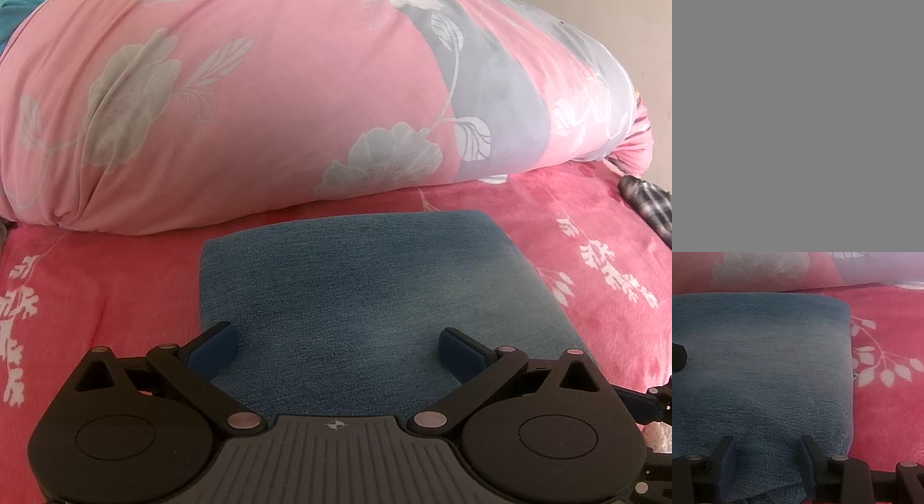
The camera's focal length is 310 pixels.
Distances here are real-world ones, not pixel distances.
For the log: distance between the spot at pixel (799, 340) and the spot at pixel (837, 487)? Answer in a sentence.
Taking depth into account, the spot at pixel (799, 340) and the spot at pixel (837, 487) are 15.0 cm apart.
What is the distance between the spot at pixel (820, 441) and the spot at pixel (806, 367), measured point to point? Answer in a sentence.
The spot at pixel (806, 367) lies at a distance from the spot at pixel (820, 441) of about 5.9 cm.
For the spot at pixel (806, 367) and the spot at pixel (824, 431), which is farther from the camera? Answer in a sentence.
Of the spot at pixel (806, 367) and the spot at pixel (824, 431), the one sitting further away is the spot at pixel (806, 367).
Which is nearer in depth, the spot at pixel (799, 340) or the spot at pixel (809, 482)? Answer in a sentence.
The spot at pixel (799, 340) and the spot at pixel (809, 482) differ in depth, and the closer of them is the spot at pixel (809, 482).
